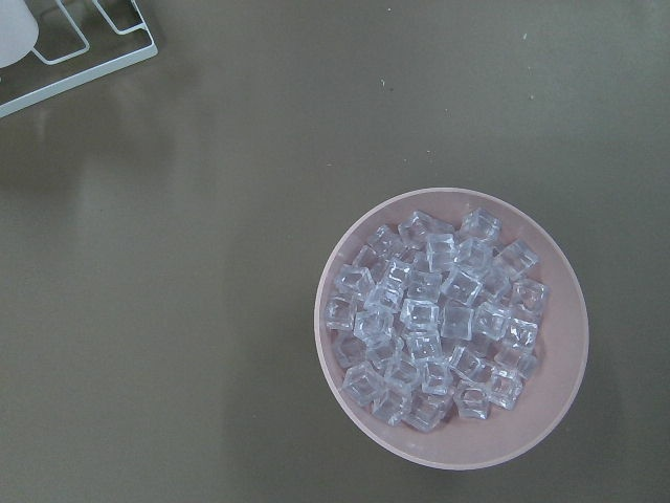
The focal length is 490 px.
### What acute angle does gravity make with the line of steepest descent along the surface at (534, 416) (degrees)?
10°.

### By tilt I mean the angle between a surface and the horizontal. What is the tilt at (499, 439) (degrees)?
78°.

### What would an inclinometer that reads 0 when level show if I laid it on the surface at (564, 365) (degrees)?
75°.

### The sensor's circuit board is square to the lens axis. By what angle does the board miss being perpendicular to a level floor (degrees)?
76°.

